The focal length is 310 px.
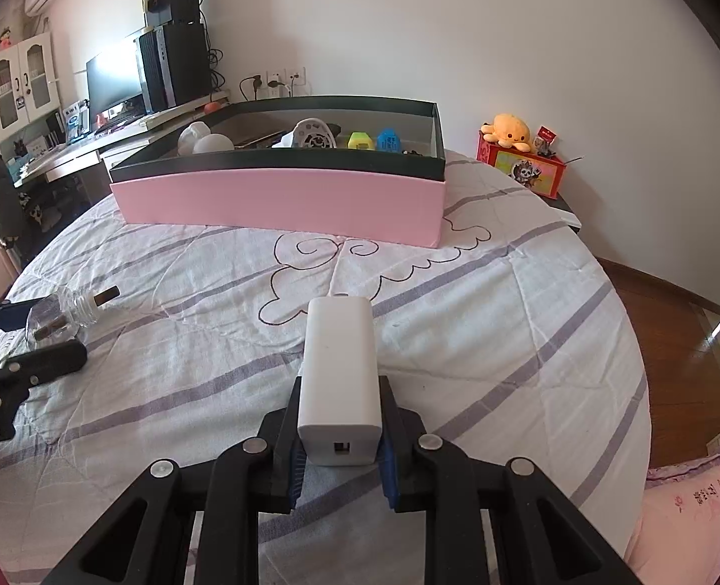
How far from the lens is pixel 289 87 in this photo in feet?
3.56

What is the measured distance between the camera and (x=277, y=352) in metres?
0.13

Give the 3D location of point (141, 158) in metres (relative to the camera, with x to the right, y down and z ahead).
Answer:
(-0.213, -0.138, 0.228)

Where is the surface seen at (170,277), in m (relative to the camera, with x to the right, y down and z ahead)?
(-0.119, -0.011, 0.168)

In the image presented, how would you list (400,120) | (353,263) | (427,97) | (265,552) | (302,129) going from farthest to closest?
(427,97) > (400,120) > (302,129) > (353,263) > (265,552)

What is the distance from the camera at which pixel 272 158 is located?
0.568 feet

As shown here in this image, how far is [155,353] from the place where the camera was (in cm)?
12.8

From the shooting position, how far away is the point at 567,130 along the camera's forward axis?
97.5 centimetres

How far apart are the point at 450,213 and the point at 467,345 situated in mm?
123

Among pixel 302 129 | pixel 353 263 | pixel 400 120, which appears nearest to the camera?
pixel 353 263

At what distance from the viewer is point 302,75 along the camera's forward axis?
3.423 ft

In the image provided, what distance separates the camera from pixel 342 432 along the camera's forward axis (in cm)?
7.7

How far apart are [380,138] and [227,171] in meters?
0.19

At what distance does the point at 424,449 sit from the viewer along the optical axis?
0.231ft

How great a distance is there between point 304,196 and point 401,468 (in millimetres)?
165

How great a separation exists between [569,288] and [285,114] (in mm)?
382

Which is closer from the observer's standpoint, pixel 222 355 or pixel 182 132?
pixel 222 355

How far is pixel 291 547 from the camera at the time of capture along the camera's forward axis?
72mm

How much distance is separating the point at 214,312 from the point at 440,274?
125mm

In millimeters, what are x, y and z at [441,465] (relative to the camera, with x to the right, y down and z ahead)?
(20, 41, 64)

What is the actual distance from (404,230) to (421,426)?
131 mm

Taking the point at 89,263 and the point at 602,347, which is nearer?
the point at 602,347

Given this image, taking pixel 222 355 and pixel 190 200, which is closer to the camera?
pixel 222 355
